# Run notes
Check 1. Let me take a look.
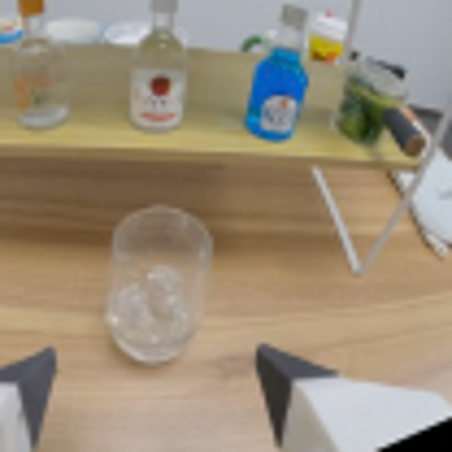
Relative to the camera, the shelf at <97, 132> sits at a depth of 25.5 cm.
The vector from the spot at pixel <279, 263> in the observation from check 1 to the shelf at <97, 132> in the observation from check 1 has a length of 24.4 cm.
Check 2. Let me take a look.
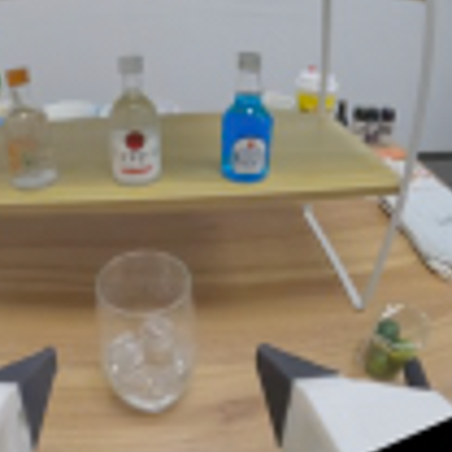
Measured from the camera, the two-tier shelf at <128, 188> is 28.8 cm away.
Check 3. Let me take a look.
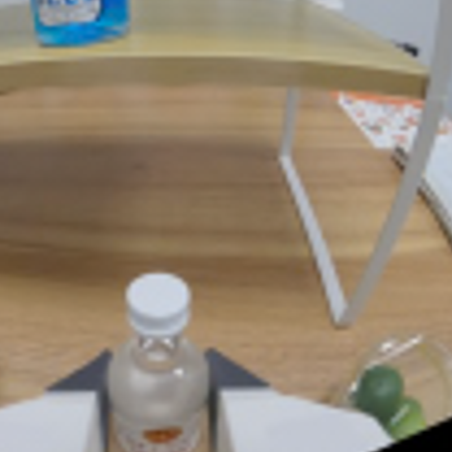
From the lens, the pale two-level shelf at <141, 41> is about 12.8 cm away.
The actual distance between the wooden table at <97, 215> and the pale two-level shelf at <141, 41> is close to 19.0 cm.
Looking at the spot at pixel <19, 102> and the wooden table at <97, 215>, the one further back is the spot at pixel <19, 102>.
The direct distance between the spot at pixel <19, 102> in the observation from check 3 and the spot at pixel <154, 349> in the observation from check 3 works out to 49.1 cm.
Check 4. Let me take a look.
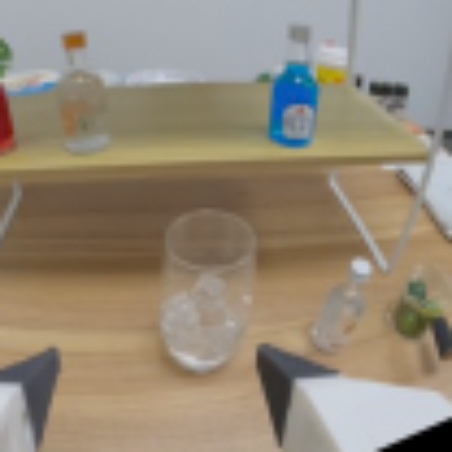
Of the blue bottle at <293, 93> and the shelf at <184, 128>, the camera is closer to the blue bottle.
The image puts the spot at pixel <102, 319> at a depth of 35.5 cm.
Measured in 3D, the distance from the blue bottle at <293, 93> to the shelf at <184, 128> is 10.6 cm.
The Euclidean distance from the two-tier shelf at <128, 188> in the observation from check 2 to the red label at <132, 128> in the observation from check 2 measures 5.0 cm.
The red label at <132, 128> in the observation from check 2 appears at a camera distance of 26.2 cm.
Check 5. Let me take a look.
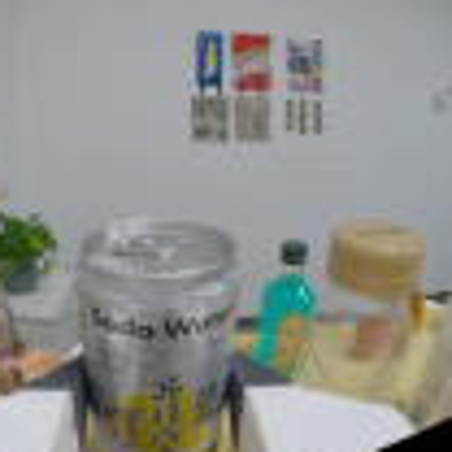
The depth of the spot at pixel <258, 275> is 216.8 cm.
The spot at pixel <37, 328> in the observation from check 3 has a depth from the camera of 20.6 cm.
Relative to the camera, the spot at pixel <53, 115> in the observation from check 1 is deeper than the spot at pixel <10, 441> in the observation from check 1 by 16.0 cm.
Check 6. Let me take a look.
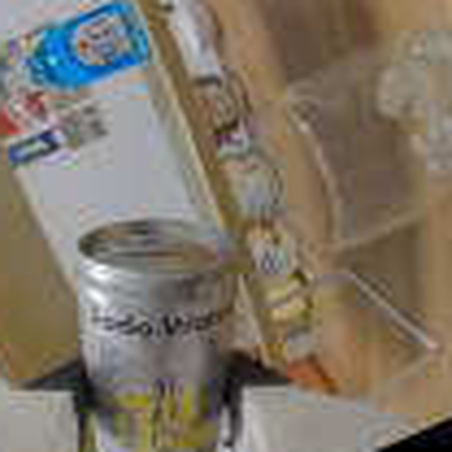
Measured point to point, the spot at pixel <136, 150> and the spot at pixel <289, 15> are 171.8 cm apart.
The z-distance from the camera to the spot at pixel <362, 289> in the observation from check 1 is 40.7 cm.
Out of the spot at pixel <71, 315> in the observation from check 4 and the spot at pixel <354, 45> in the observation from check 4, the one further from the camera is the spot at pixel <354, 45> in the observation from check 4.
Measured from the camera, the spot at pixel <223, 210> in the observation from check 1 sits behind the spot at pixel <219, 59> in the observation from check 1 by 7.0 cm.
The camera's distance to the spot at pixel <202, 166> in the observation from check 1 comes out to 50.3 cm.
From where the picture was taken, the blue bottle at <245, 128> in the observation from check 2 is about 27.8 cm away.
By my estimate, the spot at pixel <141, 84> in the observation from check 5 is 175.5 cm from the camera.
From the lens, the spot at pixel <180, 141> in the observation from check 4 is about 31.5 cm away.
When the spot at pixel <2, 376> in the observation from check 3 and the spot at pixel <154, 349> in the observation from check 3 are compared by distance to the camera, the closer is the spot at pixel <154, 349> in the observation from check 3.
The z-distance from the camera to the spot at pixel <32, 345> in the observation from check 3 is 19.6 cm.
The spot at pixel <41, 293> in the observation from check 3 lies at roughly 22.7 cm from the camera.
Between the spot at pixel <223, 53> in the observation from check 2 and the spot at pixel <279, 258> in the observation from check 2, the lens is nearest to the spot at pixel <279, 258> in the observation from check 2.
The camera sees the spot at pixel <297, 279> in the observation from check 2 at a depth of 44.9 cm.
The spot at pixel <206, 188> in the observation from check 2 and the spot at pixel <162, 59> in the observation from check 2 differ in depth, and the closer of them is the spot at pixel <206, 188> in the observation from check 2.
